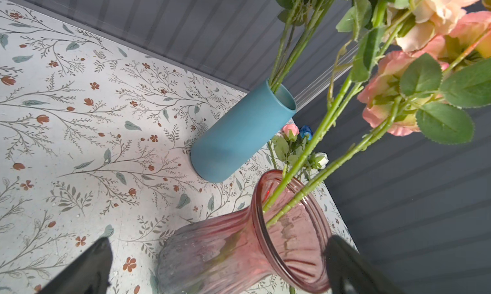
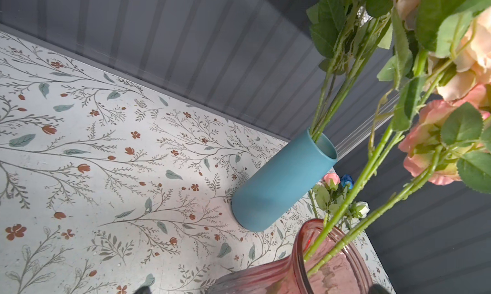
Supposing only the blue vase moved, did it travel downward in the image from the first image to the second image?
yes
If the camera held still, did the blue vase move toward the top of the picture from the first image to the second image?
no
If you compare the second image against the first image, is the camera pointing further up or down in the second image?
up
